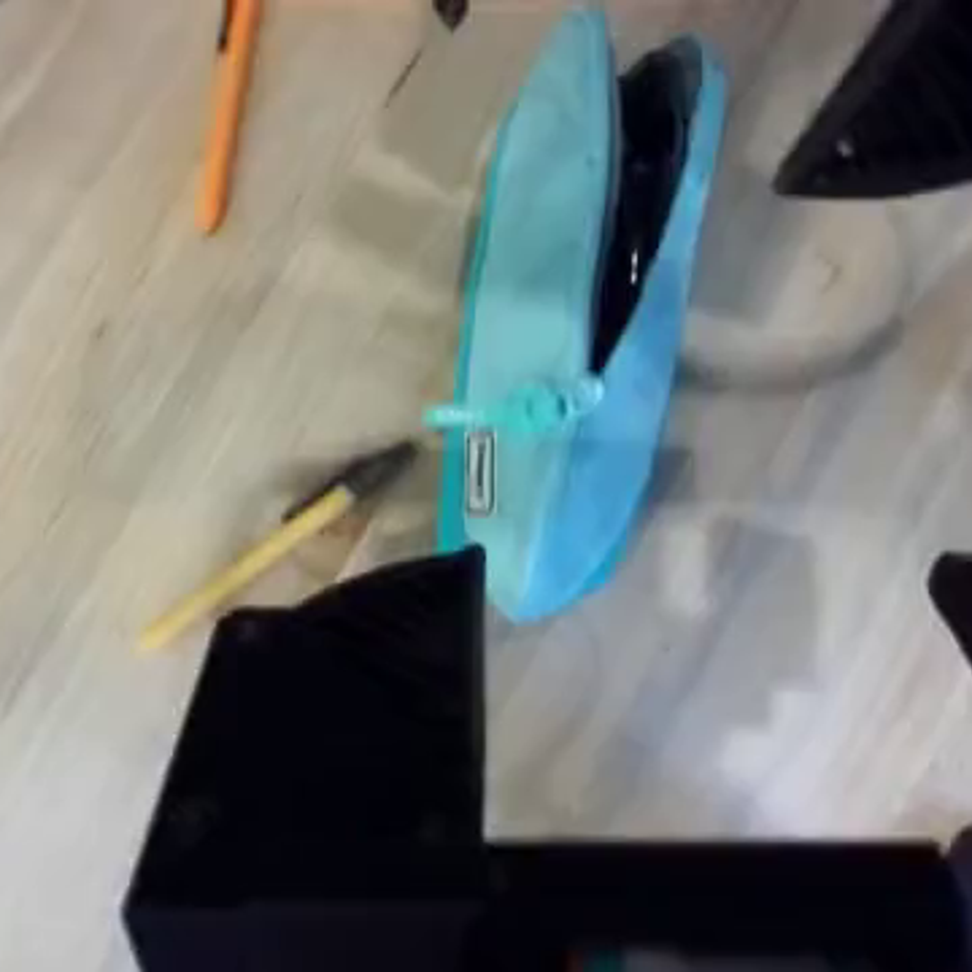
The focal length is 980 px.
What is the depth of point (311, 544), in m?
0.428
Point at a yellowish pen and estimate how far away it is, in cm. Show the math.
Location: (268, 549)
Edges: (138, 644), (410, 444)
Size in the image = sqrt((410 - 138)^2 + (644 - 444)^2) = 338 px
Real size: about 14.4 cm
Depth = focal length * real size / size in the image = 980 * 14.4 / 338 = 41.8 cm
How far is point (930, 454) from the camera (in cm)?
43.3
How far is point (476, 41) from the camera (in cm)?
44.0
